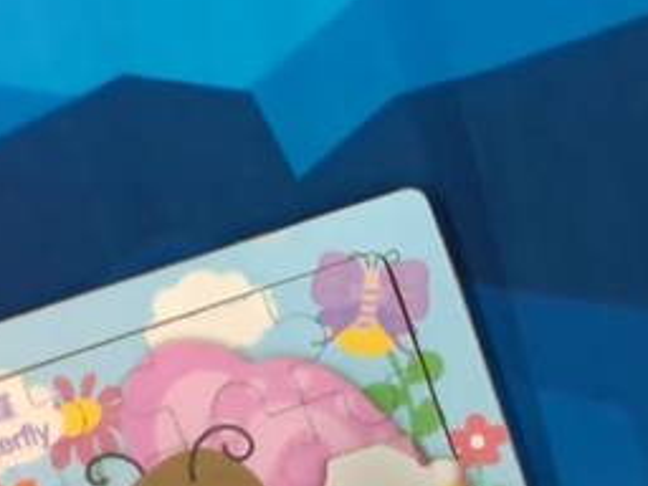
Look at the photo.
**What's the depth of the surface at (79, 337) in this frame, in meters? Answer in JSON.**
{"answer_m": 0.278}

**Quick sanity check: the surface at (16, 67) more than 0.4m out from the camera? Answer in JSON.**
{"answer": false}

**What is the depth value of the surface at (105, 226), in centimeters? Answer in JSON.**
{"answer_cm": 27.9}

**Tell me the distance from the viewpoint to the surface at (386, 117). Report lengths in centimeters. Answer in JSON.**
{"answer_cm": 27.2}

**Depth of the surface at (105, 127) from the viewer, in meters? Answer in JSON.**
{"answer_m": 0.276}

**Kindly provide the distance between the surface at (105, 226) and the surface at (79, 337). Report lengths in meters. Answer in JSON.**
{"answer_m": 0.027}

